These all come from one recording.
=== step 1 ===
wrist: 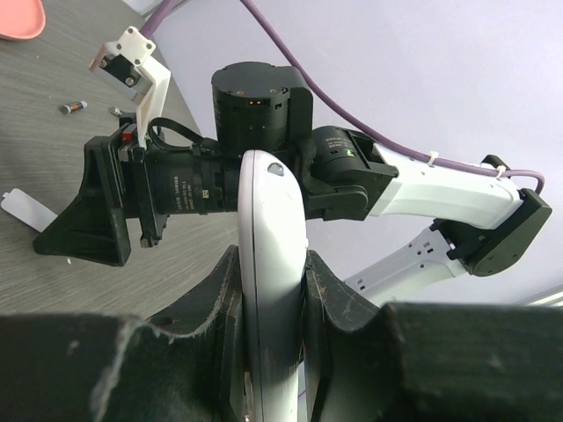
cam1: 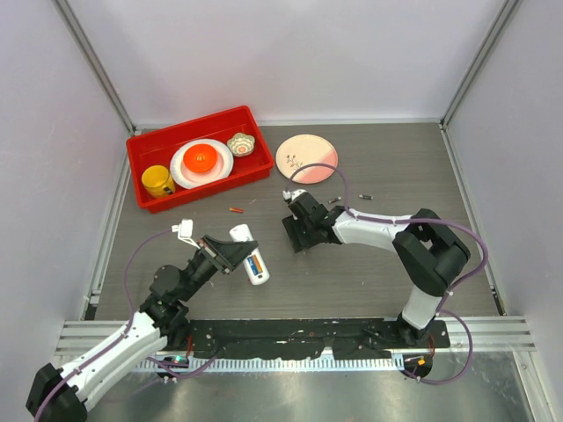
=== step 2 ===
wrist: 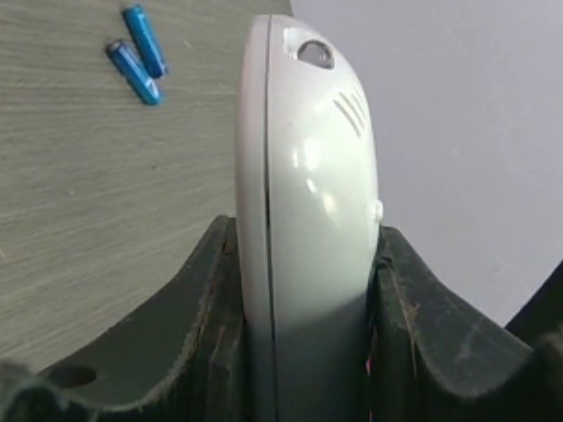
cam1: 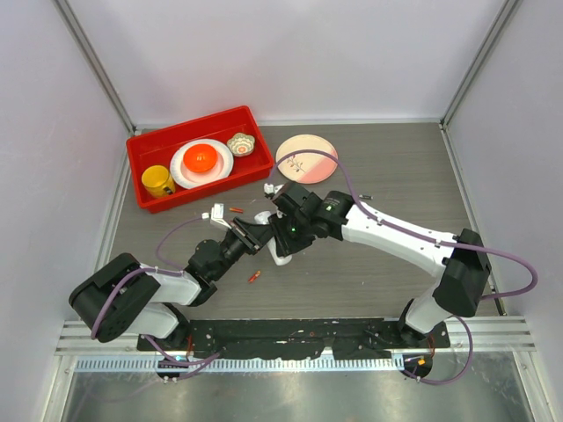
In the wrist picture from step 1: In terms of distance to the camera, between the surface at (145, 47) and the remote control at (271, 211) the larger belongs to the surface at (145, 47).
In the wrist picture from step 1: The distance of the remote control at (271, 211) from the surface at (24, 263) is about 273 mm.
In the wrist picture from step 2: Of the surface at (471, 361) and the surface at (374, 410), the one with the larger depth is the surface at (374, 410).
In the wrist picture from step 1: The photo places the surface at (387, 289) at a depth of 469 mm.
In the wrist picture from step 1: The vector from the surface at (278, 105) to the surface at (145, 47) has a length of 97 mm.
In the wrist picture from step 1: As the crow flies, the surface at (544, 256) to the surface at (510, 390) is 911 mm.
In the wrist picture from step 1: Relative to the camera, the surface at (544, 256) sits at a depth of 747 mm.
